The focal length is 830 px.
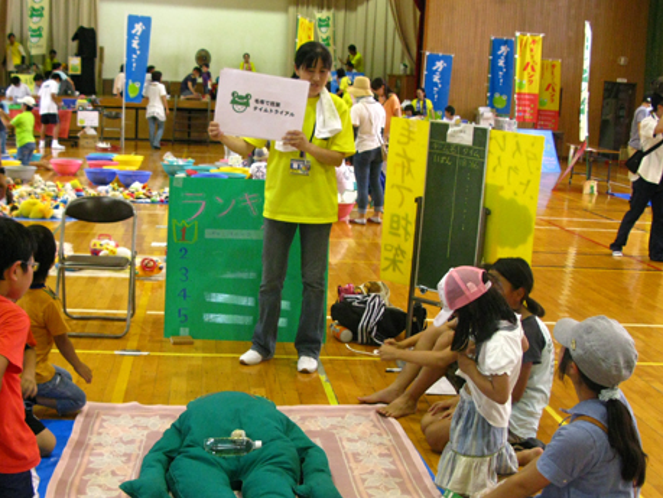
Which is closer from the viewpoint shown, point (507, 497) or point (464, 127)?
point (507, 497)

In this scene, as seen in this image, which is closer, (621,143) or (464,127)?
(464,127)

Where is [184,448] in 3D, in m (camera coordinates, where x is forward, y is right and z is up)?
(3.23, -0.58, -0.79)

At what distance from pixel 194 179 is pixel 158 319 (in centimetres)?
111

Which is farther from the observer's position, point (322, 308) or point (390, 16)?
point (390, 16)

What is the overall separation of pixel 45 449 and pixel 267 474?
3.46 feet

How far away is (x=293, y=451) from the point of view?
3251 mm

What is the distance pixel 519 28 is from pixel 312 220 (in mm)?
15502

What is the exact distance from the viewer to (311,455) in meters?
3.32

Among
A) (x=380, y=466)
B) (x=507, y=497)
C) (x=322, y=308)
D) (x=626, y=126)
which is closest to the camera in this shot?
(x=507, y=497)

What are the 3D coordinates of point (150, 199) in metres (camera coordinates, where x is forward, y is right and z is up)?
(10.16, -2.23, 0.61)

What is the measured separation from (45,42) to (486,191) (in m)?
20.1

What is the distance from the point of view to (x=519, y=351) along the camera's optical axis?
3.11 meters

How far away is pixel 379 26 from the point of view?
23844mm

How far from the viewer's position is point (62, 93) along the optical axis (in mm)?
19040

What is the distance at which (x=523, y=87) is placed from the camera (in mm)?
17201

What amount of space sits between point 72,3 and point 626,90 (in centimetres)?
1455

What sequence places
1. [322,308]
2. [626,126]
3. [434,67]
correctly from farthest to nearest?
[626,126], [434,67], [322,308]

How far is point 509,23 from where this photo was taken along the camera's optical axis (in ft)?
61.3

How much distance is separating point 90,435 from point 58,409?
27cm

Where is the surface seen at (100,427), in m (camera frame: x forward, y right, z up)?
(3.77, -1.08, -0.83)

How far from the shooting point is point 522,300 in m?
3.64

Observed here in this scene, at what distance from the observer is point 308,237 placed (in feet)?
15.3
